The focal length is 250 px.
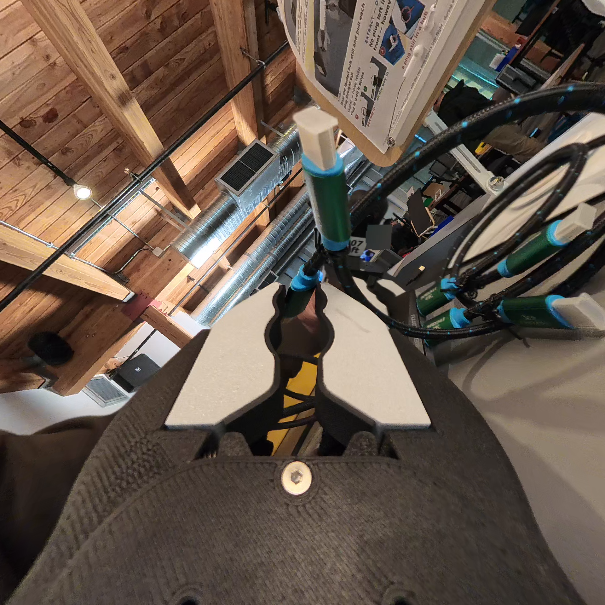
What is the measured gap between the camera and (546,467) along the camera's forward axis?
3.71 inches

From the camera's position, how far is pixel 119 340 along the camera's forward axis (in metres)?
3.097

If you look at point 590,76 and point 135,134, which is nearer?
point 135,134

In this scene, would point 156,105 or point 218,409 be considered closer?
point 218,409

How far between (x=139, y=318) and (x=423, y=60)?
364.1cm

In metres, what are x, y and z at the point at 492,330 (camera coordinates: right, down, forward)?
(0.112, 0.016, 0.150)

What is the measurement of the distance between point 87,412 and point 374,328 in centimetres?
393.6

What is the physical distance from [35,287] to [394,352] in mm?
3418

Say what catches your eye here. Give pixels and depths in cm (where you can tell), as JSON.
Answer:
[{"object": "printed sheet", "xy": [376, 65], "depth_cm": 31.0}, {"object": "capped green plug", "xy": [325, 203], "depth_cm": 8.2}, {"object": "hub", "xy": [414, 322]}]

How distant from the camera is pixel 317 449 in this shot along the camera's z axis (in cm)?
29.7

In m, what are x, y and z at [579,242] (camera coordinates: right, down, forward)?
(0.131, -0.028, 0.120)

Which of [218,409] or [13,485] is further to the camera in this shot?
[13,485]

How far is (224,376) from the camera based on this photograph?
76 millimetres

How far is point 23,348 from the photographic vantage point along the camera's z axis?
2695 millimetres

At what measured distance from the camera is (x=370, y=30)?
11.36 inches

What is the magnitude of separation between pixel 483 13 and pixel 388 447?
357mm

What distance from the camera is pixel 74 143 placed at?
192.0 cm

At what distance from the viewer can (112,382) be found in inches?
145.58
